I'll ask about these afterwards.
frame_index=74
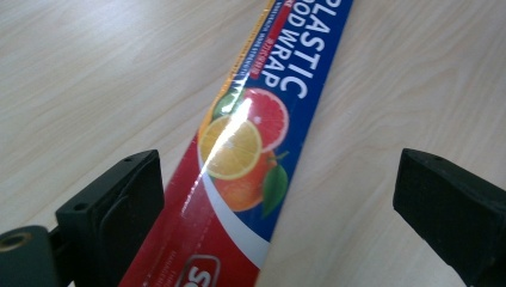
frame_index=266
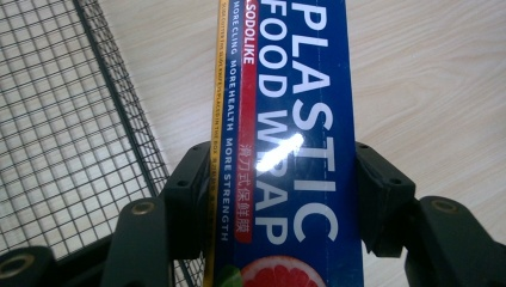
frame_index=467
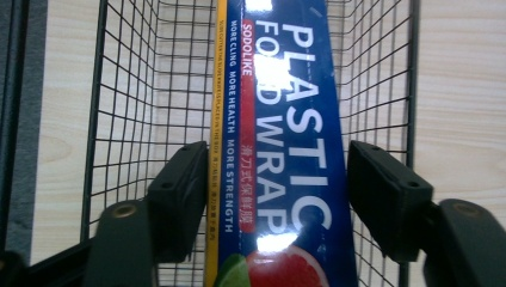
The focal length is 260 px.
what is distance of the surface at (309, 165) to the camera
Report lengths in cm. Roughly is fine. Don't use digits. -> Eight centimetres
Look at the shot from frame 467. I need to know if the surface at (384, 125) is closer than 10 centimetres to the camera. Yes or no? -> No
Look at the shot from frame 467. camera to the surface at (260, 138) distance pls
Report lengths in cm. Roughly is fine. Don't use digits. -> Eight centimetres
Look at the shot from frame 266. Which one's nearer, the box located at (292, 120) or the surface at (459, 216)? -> The surface at (459, 216)
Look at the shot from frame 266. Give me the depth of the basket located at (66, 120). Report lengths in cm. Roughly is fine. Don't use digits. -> Twenty-four centimetres
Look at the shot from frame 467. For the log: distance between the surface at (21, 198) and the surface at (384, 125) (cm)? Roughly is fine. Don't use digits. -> One hundred five centimetres
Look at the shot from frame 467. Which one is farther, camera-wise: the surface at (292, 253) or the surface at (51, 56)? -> The surface at (51, 56)
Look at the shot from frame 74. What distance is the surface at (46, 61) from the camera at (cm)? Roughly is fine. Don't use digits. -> Nineteen centimetres
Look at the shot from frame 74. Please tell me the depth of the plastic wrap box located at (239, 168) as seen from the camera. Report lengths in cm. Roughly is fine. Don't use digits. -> Twelve centimetres
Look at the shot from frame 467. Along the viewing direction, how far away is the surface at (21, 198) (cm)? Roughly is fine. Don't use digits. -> Eighty-one centimetres
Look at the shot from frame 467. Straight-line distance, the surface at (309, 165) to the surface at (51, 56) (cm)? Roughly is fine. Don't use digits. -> Twenty-one centimetres
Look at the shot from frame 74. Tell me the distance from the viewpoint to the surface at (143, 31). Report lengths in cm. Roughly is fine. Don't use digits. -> Twenty centimetres
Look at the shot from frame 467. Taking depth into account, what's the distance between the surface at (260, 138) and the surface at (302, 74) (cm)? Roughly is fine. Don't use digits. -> Three centimetres
